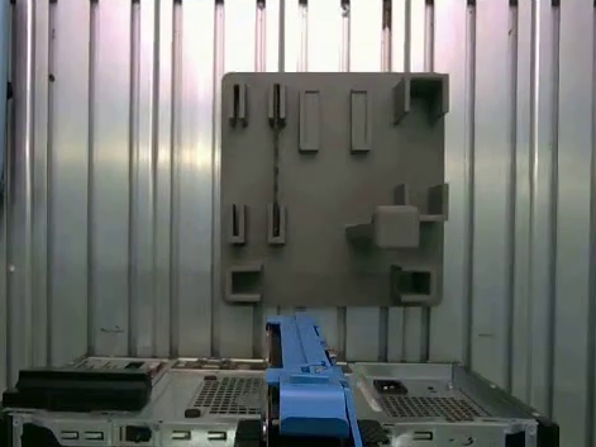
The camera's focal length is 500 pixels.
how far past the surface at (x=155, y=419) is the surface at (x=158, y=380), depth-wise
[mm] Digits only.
85

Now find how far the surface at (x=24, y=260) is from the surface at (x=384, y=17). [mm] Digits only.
417

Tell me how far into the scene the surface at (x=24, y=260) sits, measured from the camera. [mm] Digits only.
468

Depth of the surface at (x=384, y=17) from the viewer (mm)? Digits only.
494

